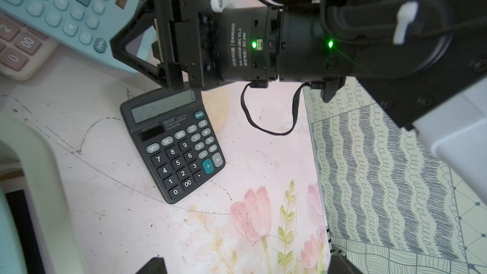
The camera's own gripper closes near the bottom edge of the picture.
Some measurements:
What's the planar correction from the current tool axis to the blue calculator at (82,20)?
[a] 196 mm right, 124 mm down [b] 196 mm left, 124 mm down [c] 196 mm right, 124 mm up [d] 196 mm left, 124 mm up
[d] 196 mm left, 124 mm up
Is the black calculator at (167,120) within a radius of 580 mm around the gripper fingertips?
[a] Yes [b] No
[a] Yes
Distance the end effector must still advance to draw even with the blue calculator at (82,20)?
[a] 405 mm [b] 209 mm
[b] 209 mm
